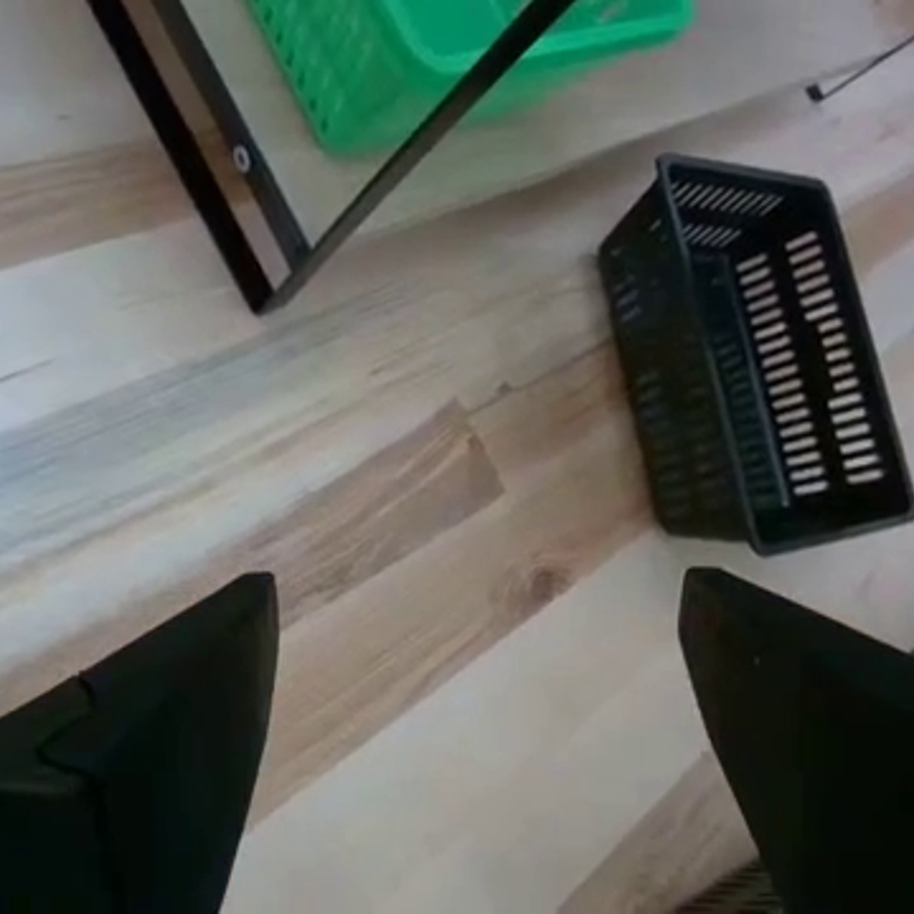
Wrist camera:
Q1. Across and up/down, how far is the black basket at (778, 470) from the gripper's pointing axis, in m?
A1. Right: 0.168 meters, down: 0.081 meters.

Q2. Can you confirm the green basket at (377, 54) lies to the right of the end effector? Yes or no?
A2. No.

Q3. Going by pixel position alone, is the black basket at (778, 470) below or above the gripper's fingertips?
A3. Above.

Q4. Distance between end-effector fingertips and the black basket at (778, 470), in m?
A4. 0.330 meters.

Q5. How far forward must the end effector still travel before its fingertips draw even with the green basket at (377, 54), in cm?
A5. 12.3 centimeters.

